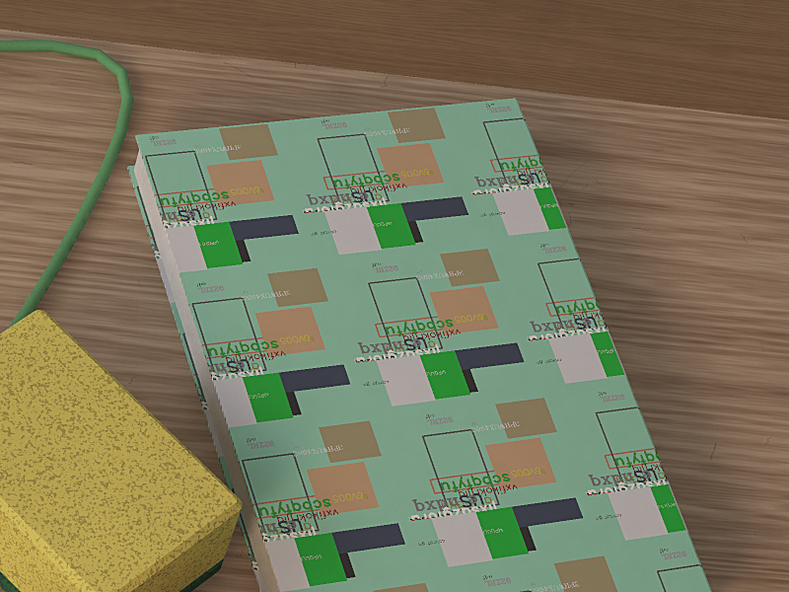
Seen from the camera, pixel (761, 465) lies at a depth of 41.9 inches.
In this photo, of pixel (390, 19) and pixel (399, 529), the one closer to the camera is pixel (399, 529).
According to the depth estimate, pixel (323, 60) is 89.0 inches from the camera.
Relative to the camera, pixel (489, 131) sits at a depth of 43.3 inches.
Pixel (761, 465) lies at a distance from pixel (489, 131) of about 5.6 inches.
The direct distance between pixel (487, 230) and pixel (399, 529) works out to 4.8 inches.
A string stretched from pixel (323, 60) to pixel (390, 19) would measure 2.6 inches.
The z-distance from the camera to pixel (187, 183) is 41.7 inches.
